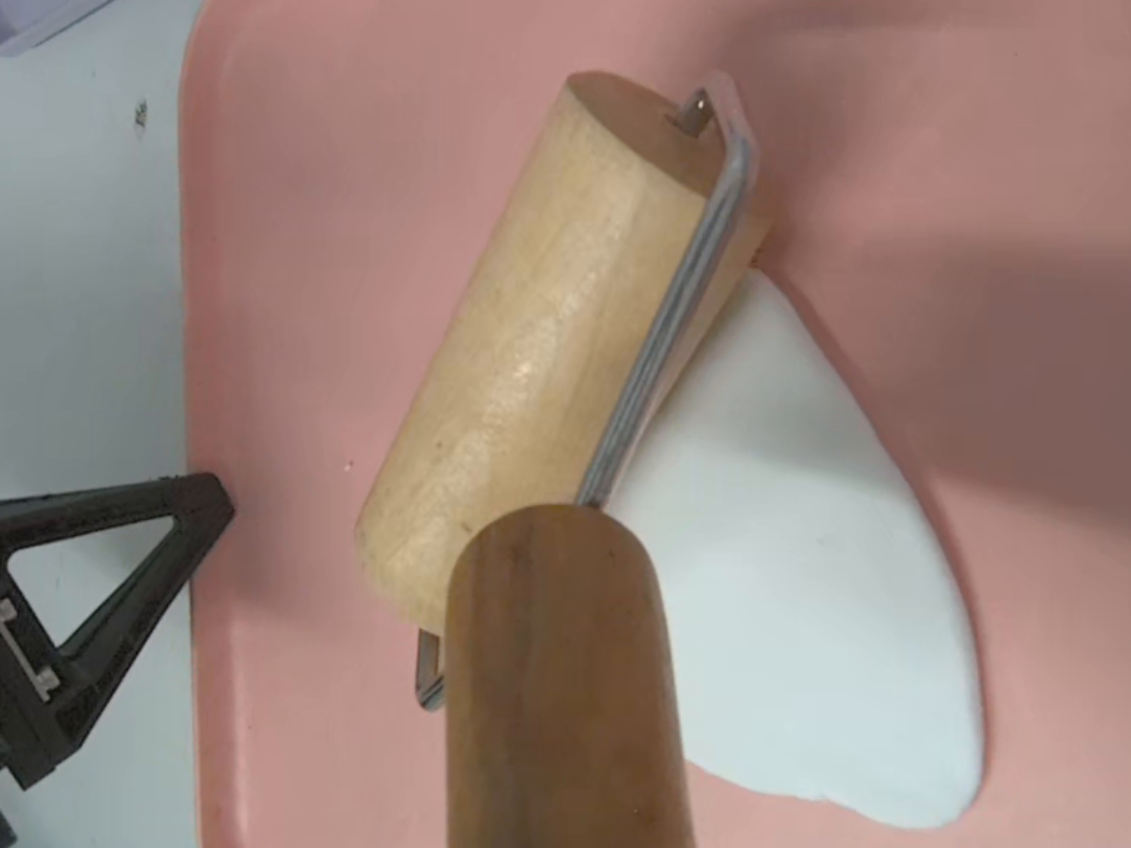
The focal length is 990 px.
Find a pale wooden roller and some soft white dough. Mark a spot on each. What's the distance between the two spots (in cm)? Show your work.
Pale wooden roller: at (513, 408), depth ≈ 17.1 cm
Soft white dough: at (827, 667), depth ≈ 17.2 cm
Difference in the image plane ≈ 6.8 cm
Depth difference = 17.2 − 17.1 = 0.1 cm
Straight-line distance = √(difference in the image plane² + depth difference²) = √(6.8² + 0.1²) = 6.8 cm
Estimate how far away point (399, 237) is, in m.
0.250
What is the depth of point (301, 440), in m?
0.284
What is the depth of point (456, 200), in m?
0.235
